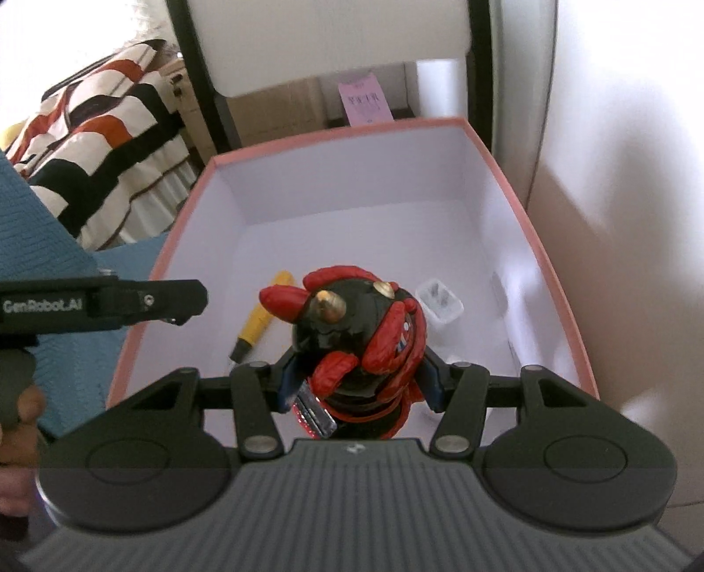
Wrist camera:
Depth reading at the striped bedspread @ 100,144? The camera depth at the striped bedspread @ 100,144 is 572 millimeters.
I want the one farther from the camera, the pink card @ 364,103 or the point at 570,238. Of the pink card @ 364,103 and the point at 570,238, the camera is farther from the pink card @ 364,103.
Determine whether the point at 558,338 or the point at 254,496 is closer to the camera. Weighing the point at 558,338 against the point at 254,496 for camera distance, the nearer is the point at 254,496.
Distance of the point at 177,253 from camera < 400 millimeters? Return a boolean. true
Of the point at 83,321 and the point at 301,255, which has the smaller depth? Looking at the point at 83,321 and the point at 301,255, what sits nearer the lens is the point at 83,321.
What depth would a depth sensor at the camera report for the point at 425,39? The camera is separated from the point at 425,39 by 285 millimeters.
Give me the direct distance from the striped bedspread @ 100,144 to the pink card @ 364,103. Between the striped bedspread @ 100,144 and the pink card @ 364,103, the distance is 900 millimeters.
